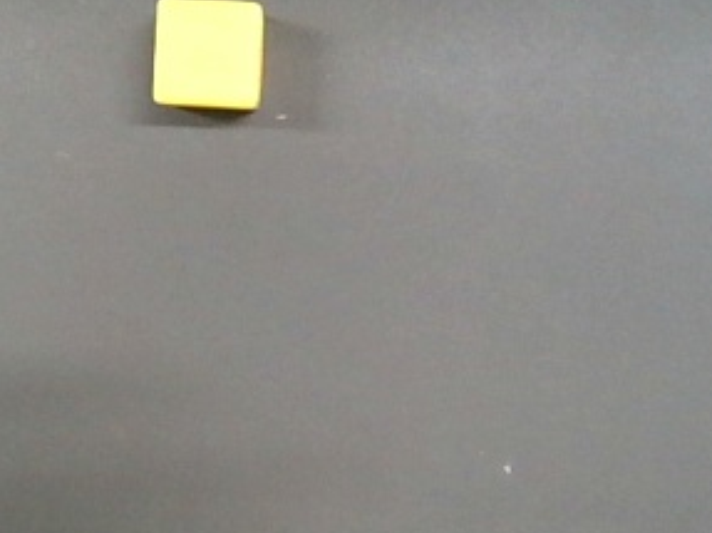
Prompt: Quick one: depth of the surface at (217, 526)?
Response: ~544 mm

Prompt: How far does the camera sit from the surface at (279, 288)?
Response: ~527 mm

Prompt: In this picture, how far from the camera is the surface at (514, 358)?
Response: ~541 mm

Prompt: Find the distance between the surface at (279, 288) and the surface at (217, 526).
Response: ~144 mm

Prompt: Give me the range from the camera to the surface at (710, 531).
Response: ~564 mm

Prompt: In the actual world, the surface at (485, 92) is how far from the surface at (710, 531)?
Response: ~280 mm

